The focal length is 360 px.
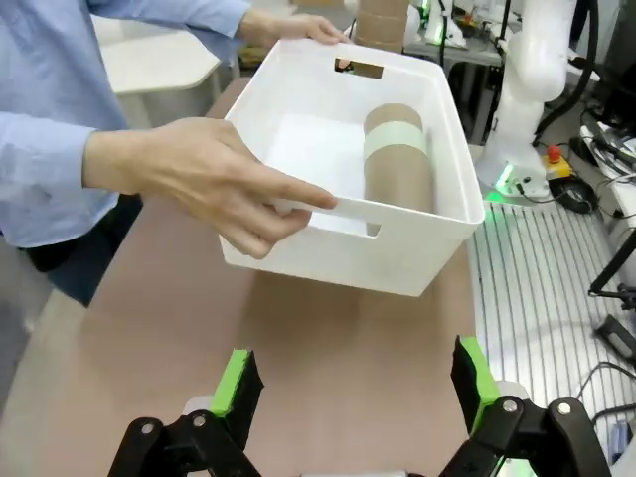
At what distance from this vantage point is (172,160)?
24.4 cm

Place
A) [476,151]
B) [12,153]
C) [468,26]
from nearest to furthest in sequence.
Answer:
[12,153] → [476,151] → [468,26]

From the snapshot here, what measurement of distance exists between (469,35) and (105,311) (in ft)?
7.729

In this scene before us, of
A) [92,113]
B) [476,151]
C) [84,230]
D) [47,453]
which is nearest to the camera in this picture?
[47,453]

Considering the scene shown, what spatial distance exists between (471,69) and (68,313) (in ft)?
8.841

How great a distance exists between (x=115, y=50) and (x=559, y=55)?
179.0 cm

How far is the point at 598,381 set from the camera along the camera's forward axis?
0.520 metres

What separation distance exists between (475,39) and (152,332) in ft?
7.491

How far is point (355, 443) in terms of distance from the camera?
38.3 cm

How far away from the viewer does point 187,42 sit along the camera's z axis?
1305 mm

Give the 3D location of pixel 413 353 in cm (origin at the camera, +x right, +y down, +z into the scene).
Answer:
(12.7, 14.5, 45.7)

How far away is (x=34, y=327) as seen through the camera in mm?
1405

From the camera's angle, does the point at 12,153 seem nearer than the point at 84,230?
Yes

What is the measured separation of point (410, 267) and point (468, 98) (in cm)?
216.5

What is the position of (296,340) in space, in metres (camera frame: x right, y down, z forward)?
(-0.030, 0.129, 0.475)

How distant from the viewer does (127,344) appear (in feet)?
1.527

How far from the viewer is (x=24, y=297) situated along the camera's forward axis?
1.517 m

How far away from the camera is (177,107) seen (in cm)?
216.7

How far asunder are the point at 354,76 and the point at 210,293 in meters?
0.406

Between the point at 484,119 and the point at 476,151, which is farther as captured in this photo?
the point at 484,119

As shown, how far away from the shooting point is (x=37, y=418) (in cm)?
111.3

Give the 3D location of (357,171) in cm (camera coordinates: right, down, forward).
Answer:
(5.3, -10.2, 49.2)

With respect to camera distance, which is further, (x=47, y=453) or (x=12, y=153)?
(x=47, y=453)
